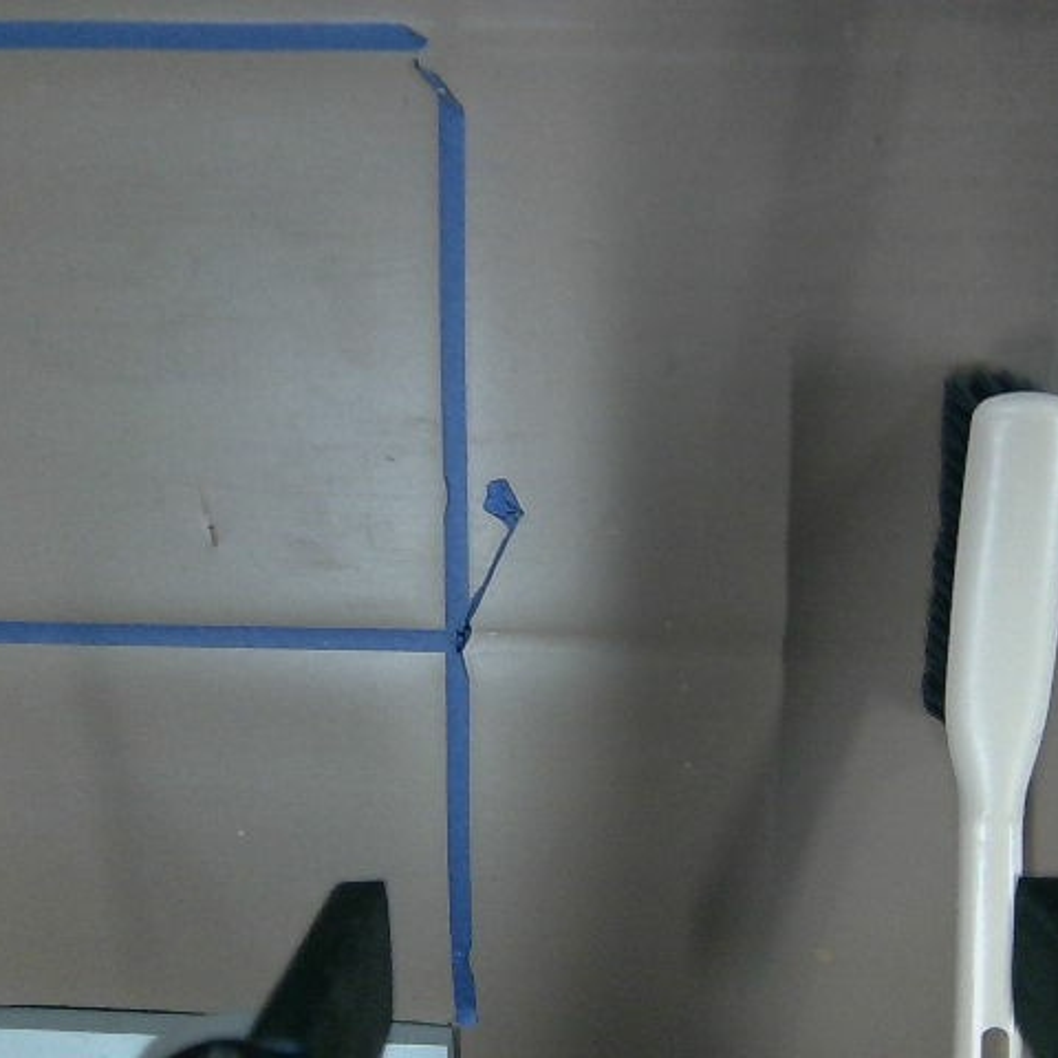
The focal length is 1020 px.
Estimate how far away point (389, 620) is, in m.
0.436
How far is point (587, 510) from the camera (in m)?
0.422
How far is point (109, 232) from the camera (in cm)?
40.2
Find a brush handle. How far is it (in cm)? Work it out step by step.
Pixel: (1023, 450)
Endpoints: (946, 720), (1040, 729)
Apparent size = sqrt((1040 - 946)^2 + (729 - 720)^2) = 94 px
Actual size: about 3.4 cm
Distance = focal length * actual size / apparent size = 1020 * 3.4 / 94 = 36.9 cm
